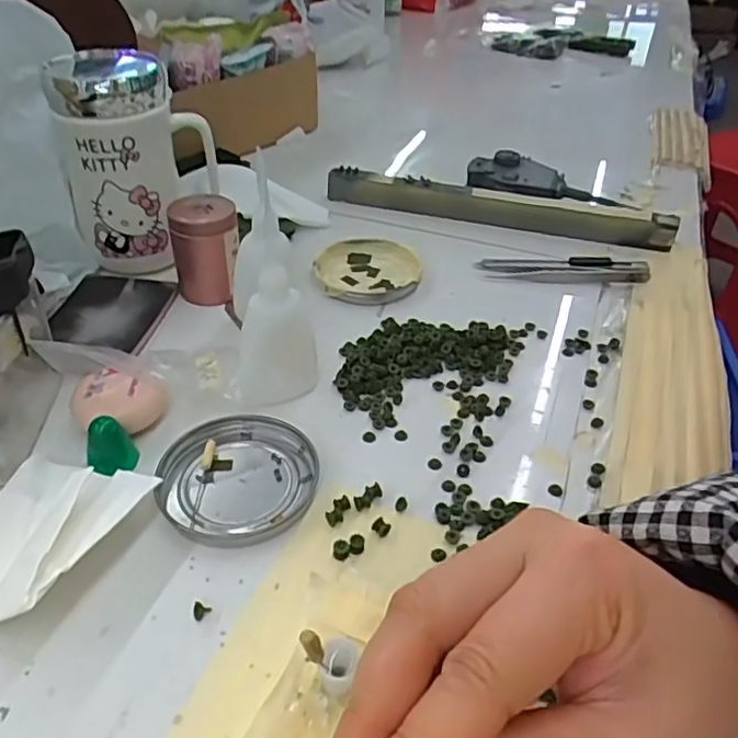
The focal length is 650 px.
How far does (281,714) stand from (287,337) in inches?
7.70

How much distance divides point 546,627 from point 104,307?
14.66 inches

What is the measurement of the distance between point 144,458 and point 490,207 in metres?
0.35

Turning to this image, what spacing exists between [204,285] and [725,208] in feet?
5.20

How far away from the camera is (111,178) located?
1.410 feet

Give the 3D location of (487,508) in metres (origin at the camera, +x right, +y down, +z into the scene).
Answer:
(0.059, 0.069, 0.324)

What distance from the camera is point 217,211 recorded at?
42.8 centimetres

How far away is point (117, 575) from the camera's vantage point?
0.29m

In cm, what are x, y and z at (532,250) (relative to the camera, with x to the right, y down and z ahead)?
(13.4, -9.7, 52.9)

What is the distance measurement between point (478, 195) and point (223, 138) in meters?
0.38

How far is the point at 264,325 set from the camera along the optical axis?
35.5 centimetres

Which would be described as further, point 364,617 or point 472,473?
point 472,473

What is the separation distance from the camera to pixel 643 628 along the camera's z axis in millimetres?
164

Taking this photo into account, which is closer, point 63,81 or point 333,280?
point 63,81

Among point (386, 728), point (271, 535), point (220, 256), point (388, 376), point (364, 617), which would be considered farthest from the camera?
point (220, 256)

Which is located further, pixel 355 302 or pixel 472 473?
pixel 355 302

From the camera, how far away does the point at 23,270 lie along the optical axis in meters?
0.30

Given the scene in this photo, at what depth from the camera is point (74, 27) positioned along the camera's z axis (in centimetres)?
44.4

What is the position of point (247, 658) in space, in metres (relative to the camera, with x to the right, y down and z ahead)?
(-0.049, 0.117, 0.264)

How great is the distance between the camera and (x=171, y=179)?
471mm

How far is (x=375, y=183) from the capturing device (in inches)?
22.39

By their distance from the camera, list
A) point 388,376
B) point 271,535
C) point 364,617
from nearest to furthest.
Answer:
point 364,617, point 271,535, point 388,376

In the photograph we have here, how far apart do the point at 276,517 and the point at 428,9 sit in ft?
4.16
